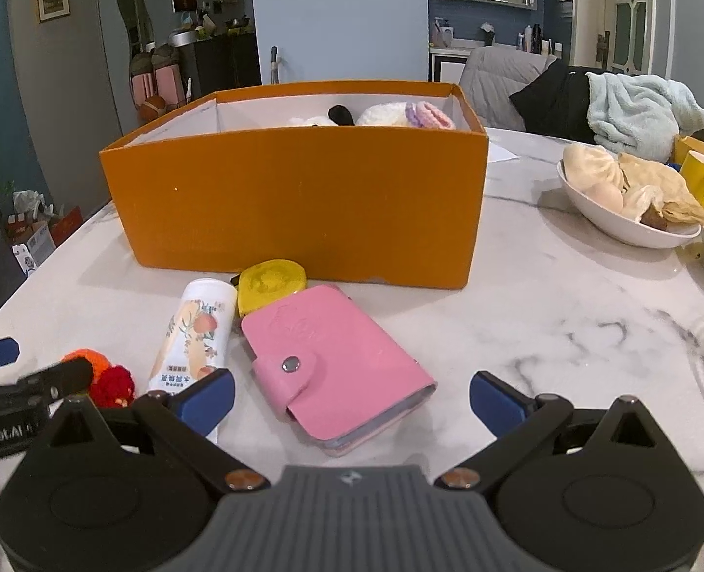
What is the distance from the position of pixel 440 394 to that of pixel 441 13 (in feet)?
8.054

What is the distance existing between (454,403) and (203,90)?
3.097m

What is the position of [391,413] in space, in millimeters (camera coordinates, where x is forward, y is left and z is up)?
(187, -21, -68)

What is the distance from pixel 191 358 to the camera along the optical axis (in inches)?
7.82

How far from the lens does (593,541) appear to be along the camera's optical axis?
0.035 metres

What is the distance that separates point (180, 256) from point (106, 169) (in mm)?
101

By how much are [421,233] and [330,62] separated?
1.844 metres

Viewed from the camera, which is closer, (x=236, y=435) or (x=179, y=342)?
(x=236, y=435)

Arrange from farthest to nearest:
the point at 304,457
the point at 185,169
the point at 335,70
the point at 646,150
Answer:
1. the point at 335,70
2. the point at 646,150
3. the point at 185,169
4. the point at 304,457

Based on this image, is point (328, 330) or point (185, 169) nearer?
point (328, 330)

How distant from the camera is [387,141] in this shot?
20.0 cm

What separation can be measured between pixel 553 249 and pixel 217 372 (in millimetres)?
300

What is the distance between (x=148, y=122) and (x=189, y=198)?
2.695m

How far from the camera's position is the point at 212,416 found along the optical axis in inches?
4.24

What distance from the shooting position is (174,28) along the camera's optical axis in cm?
231.4

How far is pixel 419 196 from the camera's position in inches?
8.65

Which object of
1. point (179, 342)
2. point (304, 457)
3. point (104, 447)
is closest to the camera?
point (104, 447)

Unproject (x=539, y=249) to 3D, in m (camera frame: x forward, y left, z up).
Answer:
(0.302, -0.169, 0.033)

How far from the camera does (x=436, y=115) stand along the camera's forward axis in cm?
22.6

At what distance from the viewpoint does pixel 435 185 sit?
0.213 meters

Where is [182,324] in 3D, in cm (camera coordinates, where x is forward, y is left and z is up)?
(21.4, 10.6, -2.4)

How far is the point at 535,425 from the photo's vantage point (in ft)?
0.240

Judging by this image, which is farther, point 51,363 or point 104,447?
point 51,363
